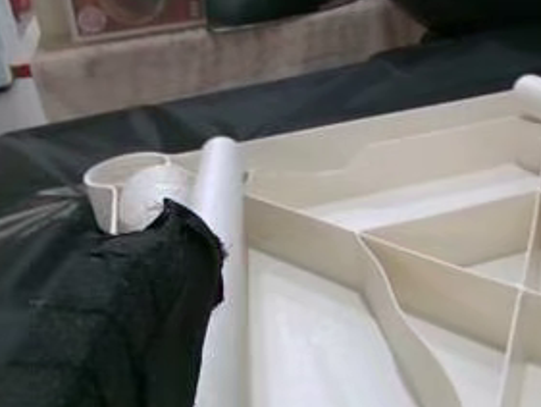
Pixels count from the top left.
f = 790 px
* **point (378, 265) vs point (128, 406) nearer:** Point (128, 406).
* **distance from camera to point (391, 128):** 52.0 cm.
* **range to point (226, 380):** 26.6 cm.
* **point (347, 294)/point (47, 344) closer to camera:** Point (47, 344).
* **point (282, 151) range from camera:** 51.2 cm.
* **measured distance point (128, 406) to point (378, 265):** 29.5 cm.
* **est. distance point (47, 344) to point (347, 294):** 31.5 cm.
